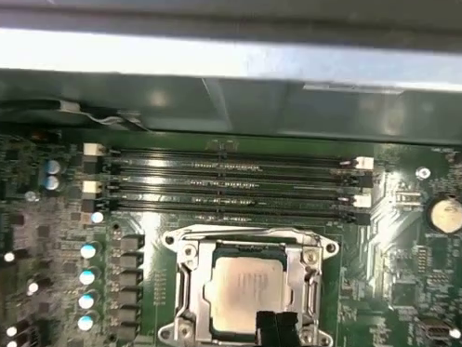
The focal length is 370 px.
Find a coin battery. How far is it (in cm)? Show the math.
Position in the image: (445, 211)
Edges: (436, 203), (461, 228)
Apparent size = sqrt((461 - 436)^2 + (228 - 203)^2) = 35 px
Real size: about 2.1 cm
Depth = focal length * real size / apparent size = 370 * 2.1 / 35 = 22.2 cm
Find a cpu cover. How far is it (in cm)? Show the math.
Position in the image: (193, 279)
Edges: (176, 287), (319, 292)
Apparent size = sqrt((319 - 176)^2 + (292 - 287)^2) = 143 px
Real size: about 8.2 cm
Depth = focal length * real size / apparent size = 370 * 8.2 / 143 = 21.2 cm
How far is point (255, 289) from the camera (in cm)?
20.8
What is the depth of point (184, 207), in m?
0.21
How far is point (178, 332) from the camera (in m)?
0.21
